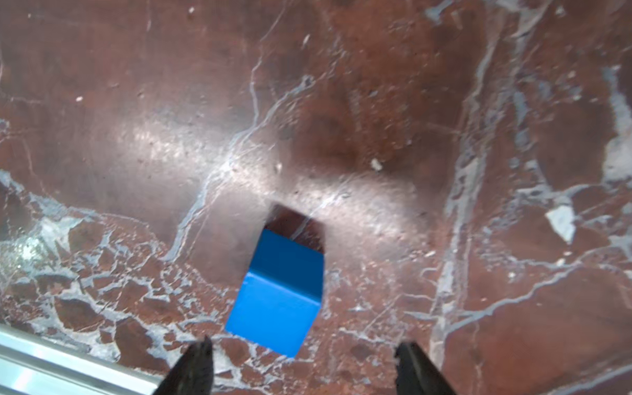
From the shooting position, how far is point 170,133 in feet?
0.471

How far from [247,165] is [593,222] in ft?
0.465

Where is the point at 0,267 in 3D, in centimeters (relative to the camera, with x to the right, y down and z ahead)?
(-15.9, 3.2, 17.7)

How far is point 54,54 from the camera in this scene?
133mm

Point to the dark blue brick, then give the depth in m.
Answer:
(279, 296), 0.133 m

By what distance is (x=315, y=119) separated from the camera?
0.138 metres

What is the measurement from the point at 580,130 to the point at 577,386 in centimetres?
11.8

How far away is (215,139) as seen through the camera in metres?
0.144

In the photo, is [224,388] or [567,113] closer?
[567,113]

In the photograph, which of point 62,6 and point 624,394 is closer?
point 62,6

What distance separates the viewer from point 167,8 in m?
0.124

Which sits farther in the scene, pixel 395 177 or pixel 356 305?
pixel 356 305

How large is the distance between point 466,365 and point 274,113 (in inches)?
5.65

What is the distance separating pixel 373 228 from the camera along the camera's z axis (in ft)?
0.507

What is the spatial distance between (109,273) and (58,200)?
0.040 meters

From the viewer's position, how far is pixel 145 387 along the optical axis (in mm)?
201

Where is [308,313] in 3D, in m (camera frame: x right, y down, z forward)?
(-0.003, 0.039, 0.136)

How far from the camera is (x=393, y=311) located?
0.559ft
